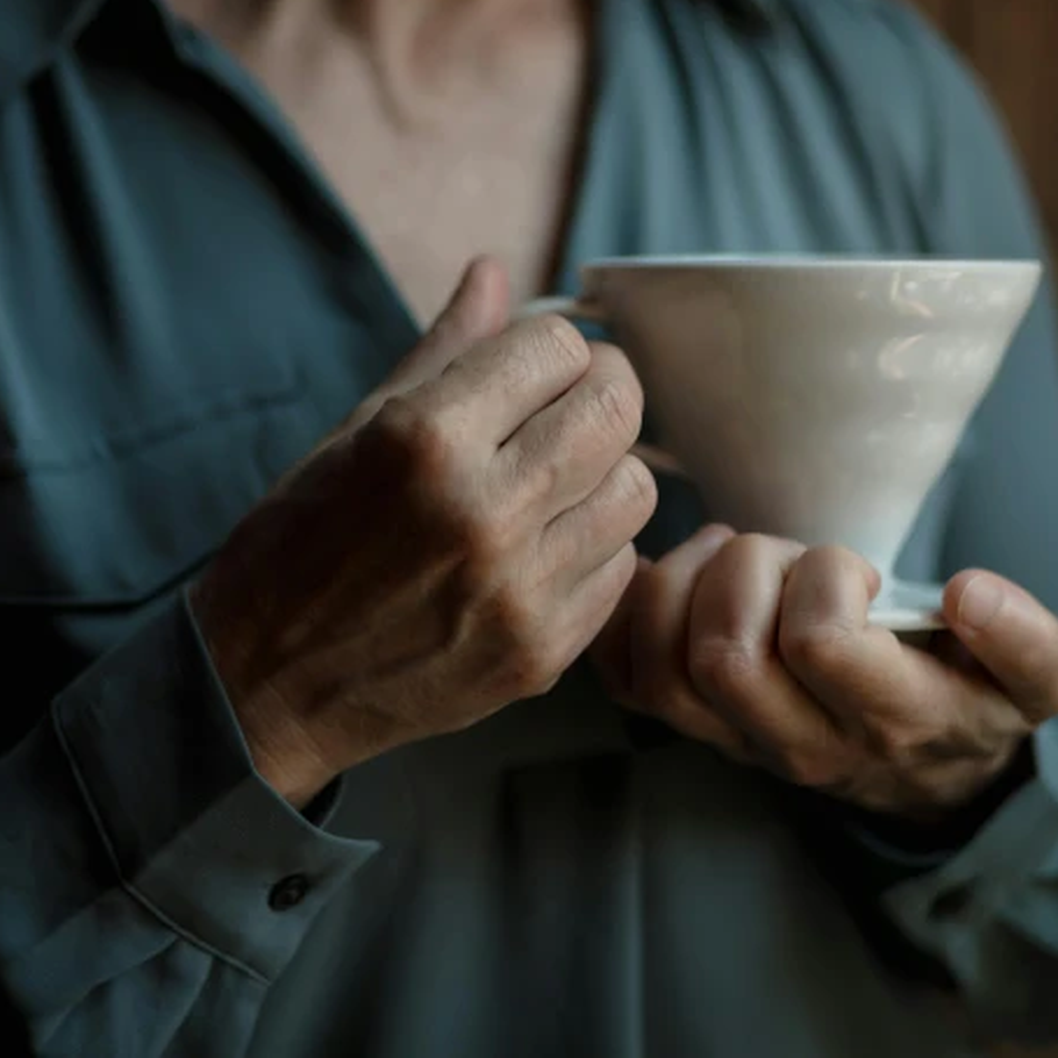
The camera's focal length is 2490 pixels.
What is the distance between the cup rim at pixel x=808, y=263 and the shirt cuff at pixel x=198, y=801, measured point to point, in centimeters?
18.3 centimeters
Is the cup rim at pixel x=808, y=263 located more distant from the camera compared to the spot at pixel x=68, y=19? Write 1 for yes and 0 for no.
0
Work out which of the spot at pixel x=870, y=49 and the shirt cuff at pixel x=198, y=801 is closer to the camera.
the shirt cuff at pixel x=198, y=801
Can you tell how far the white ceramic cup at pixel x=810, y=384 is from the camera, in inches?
22.1 inches
